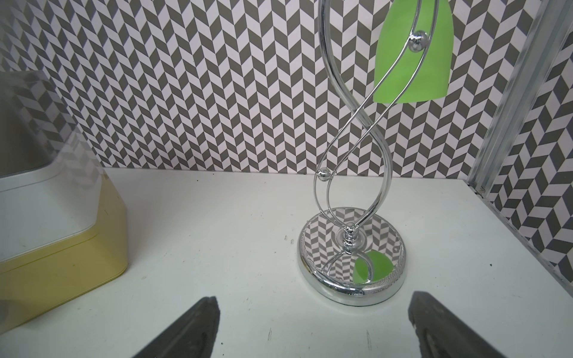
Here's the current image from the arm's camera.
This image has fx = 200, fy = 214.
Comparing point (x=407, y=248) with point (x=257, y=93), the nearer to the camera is point (x=407, y=248).
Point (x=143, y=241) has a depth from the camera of 12.1 inches.
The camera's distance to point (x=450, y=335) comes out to 2.5 inches.
